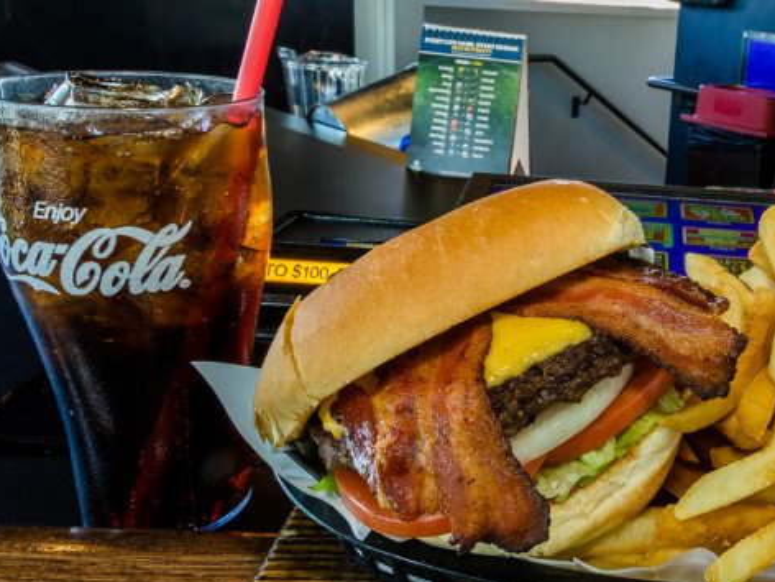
Query: What distance is the beef patty from the camera at (millimeters)? Just the number.
Result: 469
Query: Please identify which of point (x=20, y=413) and point (x=453, y=298) is nearest the camera.
Result: point (x=453, y=298)
Query: i need the depth for the coca-cola glass at (x=133, y=273)
[millimeters] Just the number.
Result: 464
